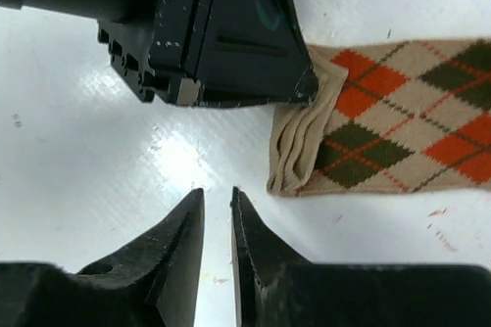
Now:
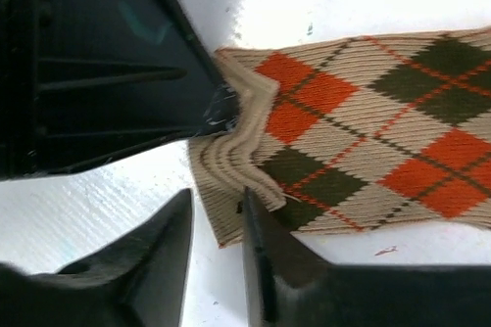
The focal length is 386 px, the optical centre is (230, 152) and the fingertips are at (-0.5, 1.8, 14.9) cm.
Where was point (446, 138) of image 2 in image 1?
[478, 120]
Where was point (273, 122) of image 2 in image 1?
[341, 101]
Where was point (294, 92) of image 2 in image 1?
[359, 79]
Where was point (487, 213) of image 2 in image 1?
out of view
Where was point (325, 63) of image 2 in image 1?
[385, 58]
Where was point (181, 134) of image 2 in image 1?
[279, 99]
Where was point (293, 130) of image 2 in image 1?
[357, 108]
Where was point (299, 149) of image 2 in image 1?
[360, 123]
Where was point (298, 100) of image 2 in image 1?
[362, 85]
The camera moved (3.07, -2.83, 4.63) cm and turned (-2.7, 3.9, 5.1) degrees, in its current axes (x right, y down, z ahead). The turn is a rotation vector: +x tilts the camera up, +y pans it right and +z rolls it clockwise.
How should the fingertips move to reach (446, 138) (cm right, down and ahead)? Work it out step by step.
In image 1: (478, 120)
Lens distortion: small
Without the rotation = (478, 120) rotated by (2.7, -3.9, -5.1) degrees = (439, 83)
Disparity in y = 83 − 138 = -55 px
Pixels from centre = 83 − 152 = -69 px
Depth = (focal length × move down − pixels from centre × move ahead) / disparity = (386 × (-2.83) − (-69) × 4.63) / (-55) = (-1092.38 − (-319.47)) / (-55) = -772.91 / (-55) = 14.1 cm
Right of the camera = (x − centre x) × depth / focal length = (446 − 230) × 14.1 / 386 = 7.9 cm
Down from the camera = (y − centre y) × depth / focal length = (138 − 152) × 14.1 / 386 = -0.5 cm
Offset = (right, down, depth) − fingertips = (7.9, -0.5, 14.1) − (-0.5, 1.8, 14.9) = (8.4, -2.3, -0.8) cm
Between the fingers? no
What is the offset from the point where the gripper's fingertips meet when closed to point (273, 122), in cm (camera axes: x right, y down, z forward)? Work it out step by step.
In image 1: (341, 101)
Lens distortion: small
Without the rotation = (341, 101) rotated by (2.7, -3.9, -5.1) degrees = (308, 75)
Disparity in y = 75 − 122 = -47 px
Pixels from centre = 75 − 152 = -77 px
Depth = (focal length × move down − pixels from centre × move ahead) / disparity = (386 × (-2.83) − (-77) × 4.63) / (-47) = (-1092.38 − (-356.51)) / (-47) = -735.87 / (-47) = 15.7 cm
Right of the camera = (x − centre x) × depth / focal length = (273 − 230) × 15.7 / 386 = 1.7 cm
Down from the camera = (y − centre y) × depth / focal length = (122 − 152) × 15.7 / 386 = -1.2 cm
Offset = (right, down, depth) − fingertips = (1.7, -1.2, 15.7) − (-0.5, 1.8, 14.9) = (2.2, -3.0, 0.8) cm
Between the fingers? no
